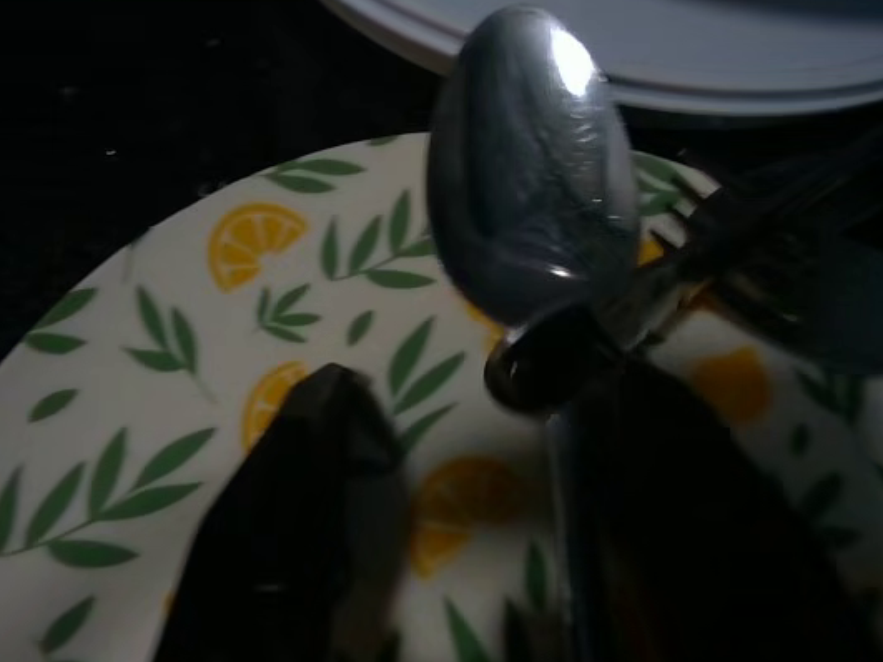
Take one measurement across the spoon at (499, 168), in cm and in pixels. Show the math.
Actual size ≈ 3.4 cm
Endpoints: (426, 182), (627, 144)
Size in the image = sqrt((627 - 426)^2 + (182 - 144)^2) = 205 px
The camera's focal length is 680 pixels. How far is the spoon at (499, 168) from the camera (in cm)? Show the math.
Distance from the camera = focal length * actual size / size in the image = 680 * 3.4 / 205 = 11.3 cm
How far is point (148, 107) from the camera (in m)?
0.154
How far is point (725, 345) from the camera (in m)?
0.113
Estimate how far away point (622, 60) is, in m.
0.145
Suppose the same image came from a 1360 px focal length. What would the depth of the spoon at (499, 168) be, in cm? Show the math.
Distance from the camera = focal length * actual size / size in the image = 1360 * 3.4 / 205 = 22.6 cm
